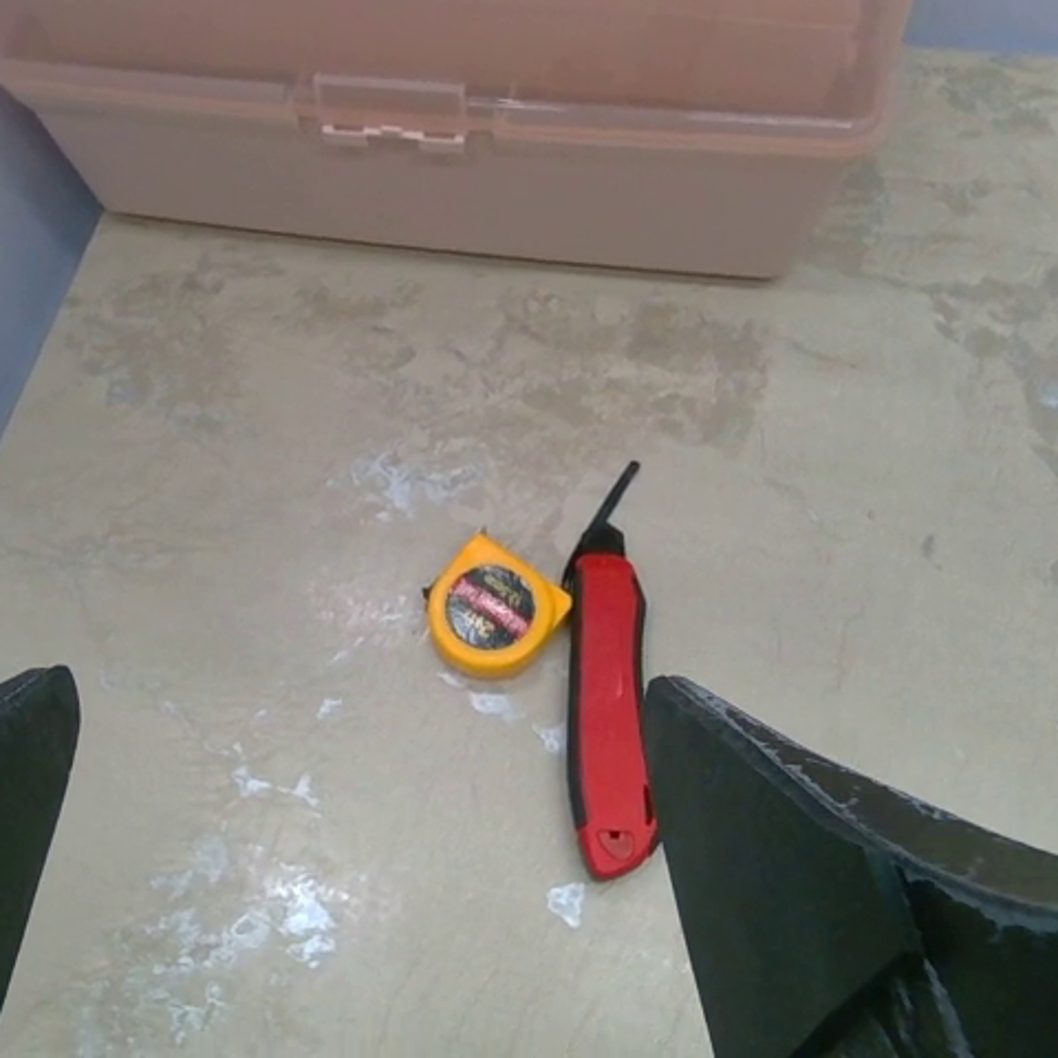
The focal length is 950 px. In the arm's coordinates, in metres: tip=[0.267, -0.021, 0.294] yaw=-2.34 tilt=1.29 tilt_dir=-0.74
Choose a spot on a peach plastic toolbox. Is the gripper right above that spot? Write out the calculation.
Peach plastic toolbox: at (629, 133)
Where the gripper would land: (455, 884)
Error right in the picture ≈ 0.090 m
Error up in the picture ≈ 0.298 m
Picture right, in the arm's axes = (cos(yaw), sin(yaw)) = (cos(-2.34), sin(-2.34)) = (-0.696, -0.718)
Picture up, in the arm's axes = (-sin(yaw), cos(yaw)) = (0.718, -0.696)
Move = error right * picture right + error up * picture up = 0.090 * (-0.696, -0.718) + 0.298 * (0.718, -0.696) = (0.151, -0.272) m
New position = tip + move = (0.267, -0.021) + (0.151, -0.272) = (0.418, -0.293) m
Distance to move = sqrt(0.151^2 + (-0.272)^2) = 0.311 m
Lined up (within 0.02 m)? 0.311 >= 0.02, so no
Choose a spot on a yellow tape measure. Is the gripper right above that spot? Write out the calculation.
Yellow tape measure: at (499, 607)
Where the gripper would land: (455, 884)
Error right in the picture ≈ 0.024 m
Error up in the picture ≈ 0.115 m
Picture right, in the arm's axes = (cos(yaw), sin(yaw)) = (cos(-2.34), sin(-2.34)) = (-0.696, -0.718)
Picture up, in the arm's axes = (-sin(yaw), cos(yaw)) = (0.718, -0.696)
Move = error right * picture right + error up * picture up = 0.024 * (-0.696, -0.718) + 0.115 * (0.718, -0.696) = (0.066, -0.097) m
New position = tip + move = (0.267, -0.021) + (0.066, -0.097) = (0.333, -0.118) m
Distance to move = sqrt(0.066^2 + (-0.097)^2) = 0.117 m
Lined up (within 0.02 m)? 0.117 >= 0.02, so no
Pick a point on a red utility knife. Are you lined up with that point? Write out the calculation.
Red utility knife: at (609, 787)
Where the gripper would land: (455, 884)
Error right in the picture ≈ 0.066 m
Error up in the picture ≈ 0.035 m
Picture right, in the arm's axes = (cos(yaw), sin(yaw)) = (cos(-2.34), sin(-2.34)) = (-0.696, -0.718)
Picture up, in the arm's axes = (-sin(yaw), cos(yaw)) = (0.718, -0.696)
Move = error right * picture right + error up * picture up = 0.066 * (-0.696, -0.718) + 0.035 * (0.718, -0.696) = (-0.021, -0.072) m
New position = tip + move = (0.267, -0.021) + (-0.021, -0.072) = (0.246, -0.093) m
Distance to move = sqrt((-0.021)^2 + (-0.072)^2) = 0.075 m
Lined up (within 0.02 m)? 0.075 >= 0.02, so no
